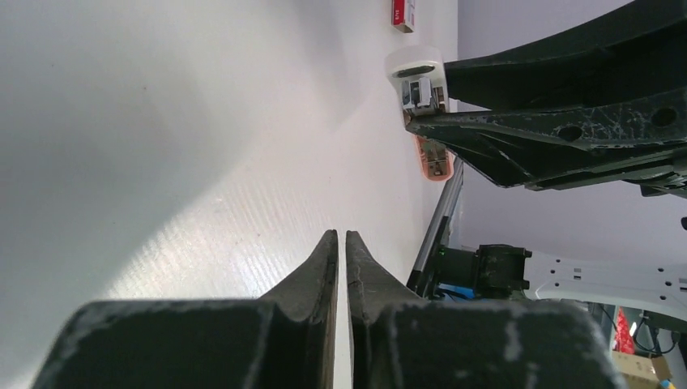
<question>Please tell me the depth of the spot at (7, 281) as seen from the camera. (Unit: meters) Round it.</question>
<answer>The camera is 0.09 meters from the spot at (7, 281).</answer>
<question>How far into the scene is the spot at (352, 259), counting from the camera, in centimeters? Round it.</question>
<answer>11 centimeters, roughly.</answer>
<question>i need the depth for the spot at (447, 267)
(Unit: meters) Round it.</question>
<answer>Roughly 0.58 meters.</answer>
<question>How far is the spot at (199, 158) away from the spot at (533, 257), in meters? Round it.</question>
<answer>Roughly 0.51 meters.</answer>
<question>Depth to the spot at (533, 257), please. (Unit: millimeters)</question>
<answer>That's 512 millimeters.</answer>
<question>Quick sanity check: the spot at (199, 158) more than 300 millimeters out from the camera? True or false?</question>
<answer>false</answer>
